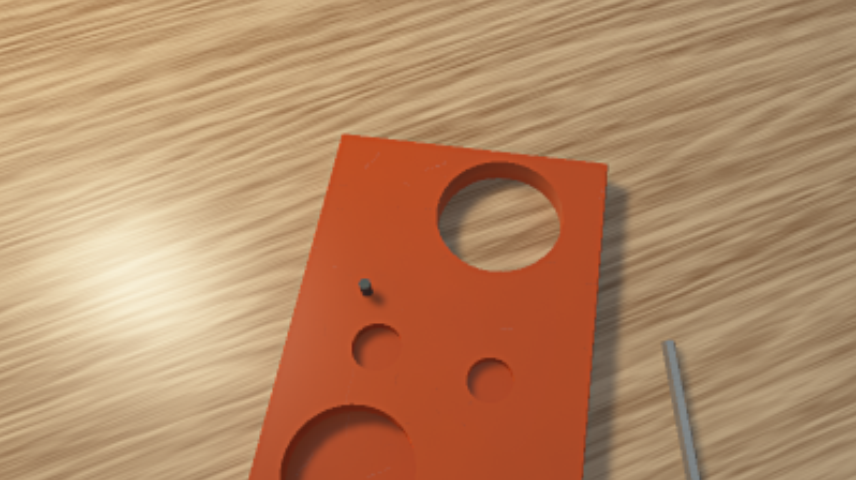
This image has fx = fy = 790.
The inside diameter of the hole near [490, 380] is 0.7 in.
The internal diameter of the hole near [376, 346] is 0.7 in.
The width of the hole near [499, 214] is 2.0 in.
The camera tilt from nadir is 29°.
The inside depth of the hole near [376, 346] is 0.2 in.
